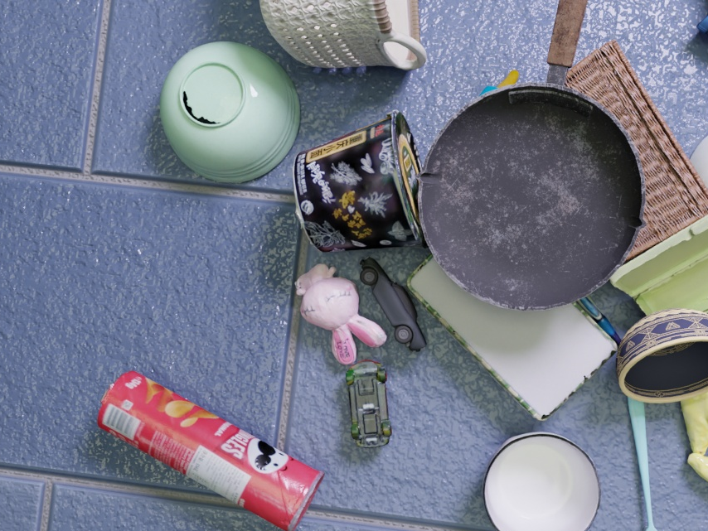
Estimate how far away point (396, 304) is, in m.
0.773
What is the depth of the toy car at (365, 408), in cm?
79.4
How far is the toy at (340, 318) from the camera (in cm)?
79.4
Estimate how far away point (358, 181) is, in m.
0.702
